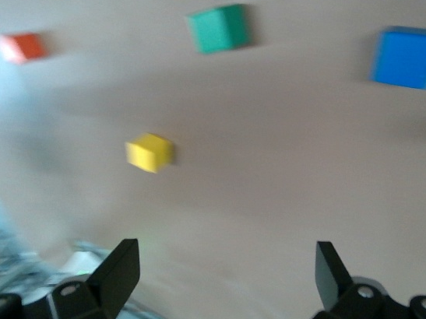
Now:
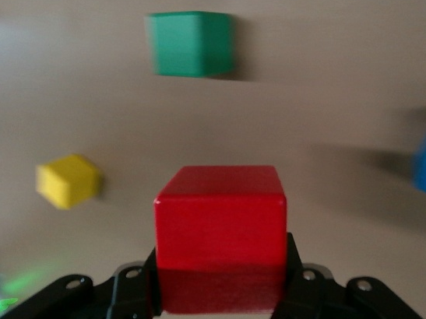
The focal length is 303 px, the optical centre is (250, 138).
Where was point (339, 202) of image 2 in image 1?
[341, 115]
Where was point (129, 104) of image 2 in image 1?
[183, 84]
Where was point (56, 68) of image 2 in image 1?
[125, 72]
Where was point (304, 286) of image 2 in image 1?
on the gripper
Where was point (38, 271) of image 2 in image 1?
[135, 236]
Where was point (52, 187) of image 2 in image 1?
[141, 157]
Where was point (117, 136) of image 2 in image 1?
[178, 111]
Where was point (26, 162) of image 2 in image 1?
[113, 150]
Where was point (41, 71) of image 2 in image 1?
[114, 77]
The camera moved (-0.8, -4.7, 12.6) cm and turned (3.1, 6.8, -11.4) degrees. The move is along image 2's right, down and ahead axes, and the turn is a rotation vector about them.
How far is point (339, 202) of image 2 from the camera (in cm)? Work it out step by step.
In image 1: (341, 115)
Lens distortion: small
Without the rotation = (341, 115) rotated by (-3.1, -6.8, 11.4) degrees = (304, 146)
Disparity in y = 146 - 202 = -56 px
Pixels from centre = 146 - 138 = 8 px
Depth = (focal length × move down - pixels from centre × move ahead) / disparity = (303 × (-4.7) - 8 × 12.6) / (-56) = (-1424.1 - 100.8) / (-56) = -1524.9 / (-56) = 27.2 cm
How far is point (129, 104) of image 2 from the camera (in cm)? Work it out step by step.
In image 1: (183, 84)
Lens distortion: small
Without the rotation = (183, 84) rotated by (-3.1, -6.8, 11.4) degrees = (156, 83)
Disparity in x = 156 - 129 = 27 px
Pixels from centre = 156 - 250 = -94 px
Depth = (focal length × move right - pixels from centre × move ahead) / disparity = (303 × (-0.8) - (-94) × 12.6) / 27 = (-242.4 - (-1184.4)) / 27 = 942 / 27 = 34.9 cm
